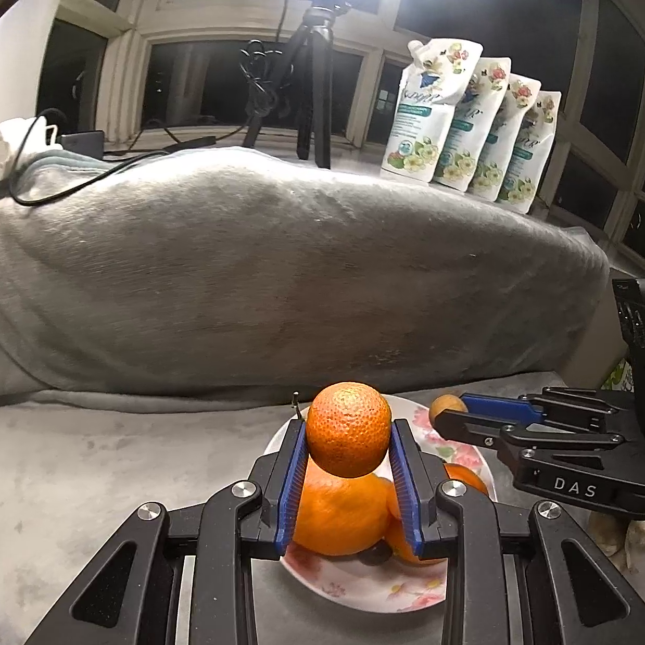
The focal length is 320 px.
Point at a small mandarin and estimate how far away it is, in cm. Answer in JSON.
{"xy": [348, 428], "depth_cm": 10.5}
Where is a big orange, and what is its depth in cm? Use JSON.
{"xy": [342, 513], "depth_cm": 14.6}
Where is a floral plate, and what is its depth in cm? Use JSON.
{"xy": [355, 591], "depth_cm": 15.0}
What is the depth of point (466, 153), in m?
0.365
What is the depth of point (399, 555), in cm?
17.3
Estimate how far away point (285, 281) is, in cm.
20.8
